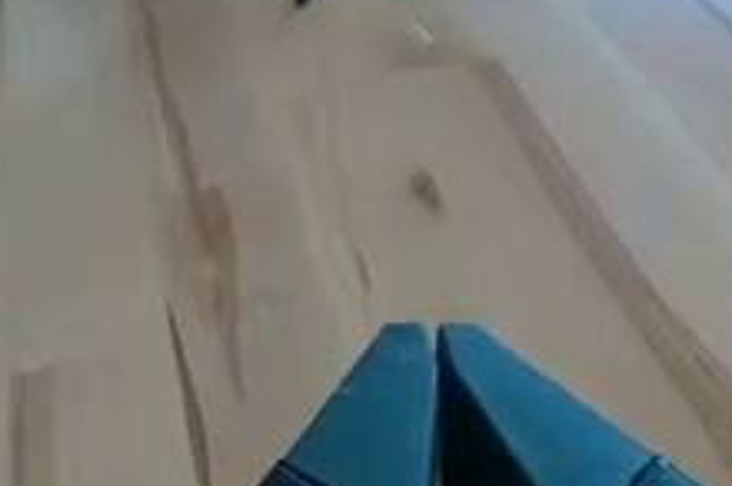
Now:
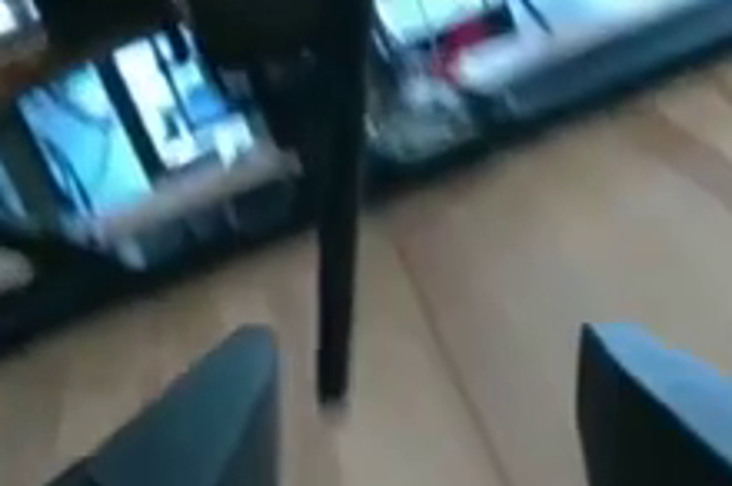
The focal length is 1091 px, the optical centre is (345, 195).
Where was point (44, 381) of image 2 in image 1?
out of view
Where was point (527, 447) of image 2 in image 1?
[189, 43]
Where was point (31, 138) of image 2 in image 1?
out of view
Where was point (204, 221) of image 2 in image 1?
out of view
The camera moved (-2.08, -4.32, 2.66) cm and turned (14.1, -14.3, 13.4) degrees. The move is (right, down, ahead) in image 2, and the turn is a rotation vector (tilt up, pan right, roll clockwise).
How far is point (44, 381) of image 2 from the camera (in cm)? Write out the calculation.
In image 1: out of view, so can't triangulate
Estimated depth ≈ 58.9 cm
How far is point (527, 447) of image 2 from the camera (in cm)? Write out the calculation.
In image 1: (189, 43)
Lens distortion: small
Without the rotation = (189, 43) rotated by (-14.1, 14.3, -13.4) degrees = (462, 320)
Parallax in y = 320 - 447 = -127 px
Pixels from centre = 320 - 195 = 125 px
Depth = (focal length * move down - pixels from centre * move ahead) / parallax = (1091 * (-4.32) - 125 * 2.66) / (-127) = (-4713.12 - 332.5) / (-127) = -5045.62 / (-127) = 39.7 cm
